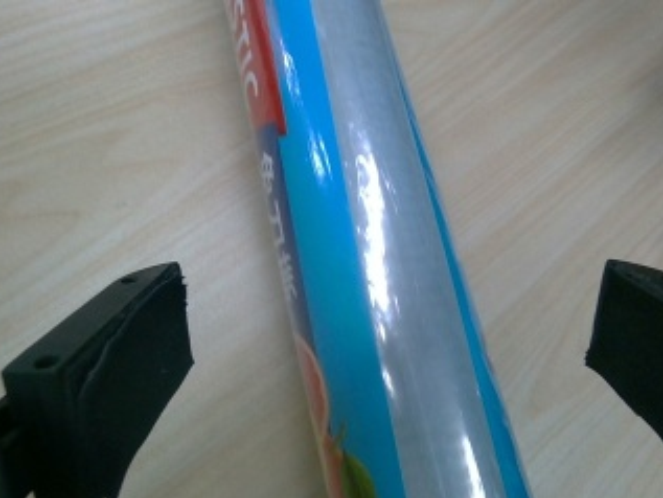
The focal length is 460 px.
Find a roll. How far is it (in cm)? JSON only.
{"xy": [362, 260], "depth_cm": 12.7}
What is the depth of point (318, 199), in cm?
13.3
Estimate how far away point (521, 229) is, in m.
0.214
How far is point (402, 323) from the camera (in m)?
0.122
